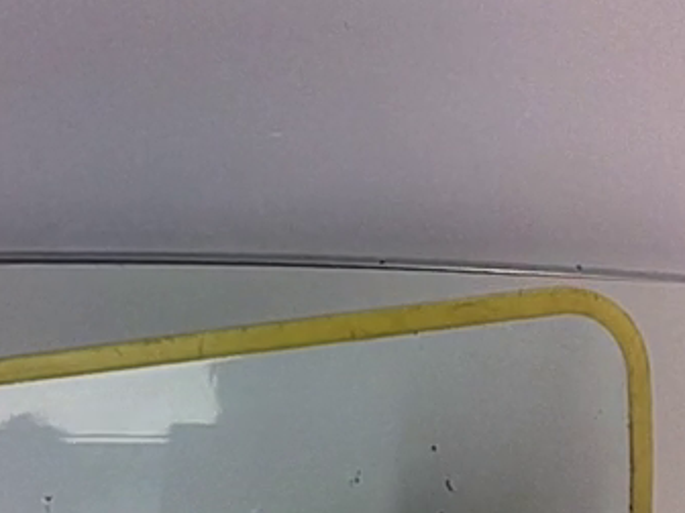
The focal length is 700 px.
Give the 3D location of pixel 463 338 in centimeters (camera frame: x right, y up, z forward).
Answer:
(2.5, -1.6, 14.2)

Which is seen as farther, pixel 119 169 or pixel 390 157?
pixel 119 169

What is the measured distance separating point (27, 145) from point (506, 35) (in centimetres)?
40.3

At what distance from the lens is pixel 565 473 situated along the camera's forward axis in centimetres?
14.3

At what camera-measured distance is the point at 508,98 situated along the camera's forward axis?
0.472m

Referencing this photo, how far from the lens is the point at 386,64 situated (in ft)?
1.558

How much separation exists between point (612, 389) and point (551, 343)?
0.018m

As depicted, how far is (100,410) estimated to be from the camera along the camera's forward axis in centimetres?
13.5

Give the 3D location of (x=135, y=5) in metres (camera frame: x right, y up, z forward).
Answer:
(-0.146, 0.189, 0.480)

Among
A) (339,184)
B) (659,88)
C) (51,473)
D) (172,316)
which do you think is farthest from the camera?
(339,184)

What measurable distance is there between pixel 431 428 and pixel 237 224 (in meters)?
0.450

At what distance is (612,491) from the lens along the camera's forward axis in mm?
143

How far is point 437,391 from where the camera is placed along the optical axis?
141 mm

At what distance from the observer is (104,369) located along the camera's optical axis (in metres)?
0.135

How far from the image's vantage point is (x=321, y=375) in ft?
0.456

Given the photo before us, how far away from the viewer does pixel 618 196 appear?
49.2 centimetres

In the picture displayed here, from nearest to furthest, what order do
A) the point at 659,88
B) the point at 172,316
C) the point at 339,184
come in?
the point at 659,88 < the point at 172,316 < the point at 339,184

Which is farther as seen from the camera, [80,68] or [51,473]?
[80,68]

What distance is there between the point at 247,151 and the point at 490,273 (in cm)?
20.6

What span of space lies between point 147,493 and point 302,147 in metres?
0.410

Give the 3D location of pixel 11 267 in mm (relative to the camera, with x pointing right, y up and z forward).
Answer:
(-293, -5, 577)

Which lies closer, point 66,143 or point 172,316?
point 172,316

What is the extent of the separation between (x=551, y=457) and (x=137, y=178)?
1.605ft
